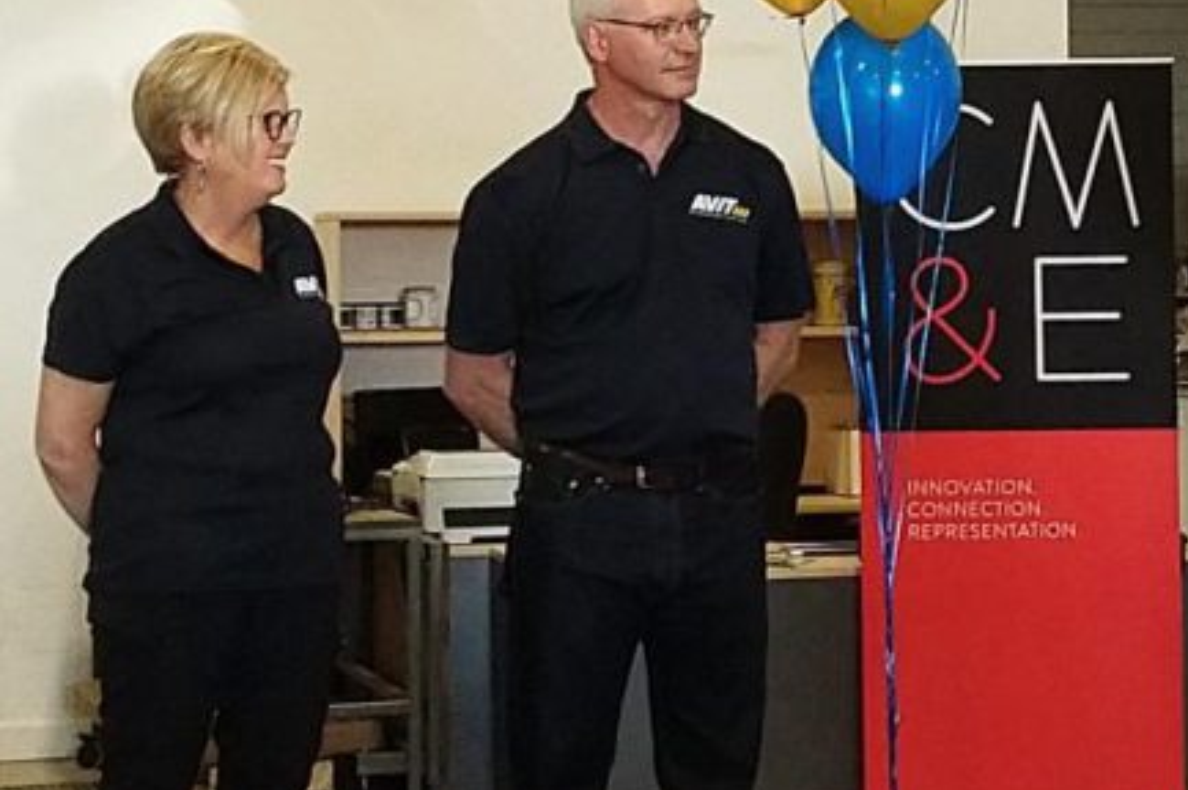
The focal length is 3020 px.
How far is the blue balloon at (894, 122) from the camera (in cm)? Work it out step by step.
Edges: (884, 40), (884, 206)
True size ≈ 24.9 cm
Apparent size = 206 − 40 = 166 px
Depth = focal length × true size / apparent size = 3020 × 24.9 / 166 = 453.0 cm
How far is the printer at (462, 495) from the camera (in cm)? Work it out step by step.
Edges: (389, 495), (516, 495)
True size ≈ 26.8 cm
Apparent size = 516 − 389 = 127 px
Depth = focal length × true size / apparent size = 3020 × 26.8 / 127 = 637.3 cm
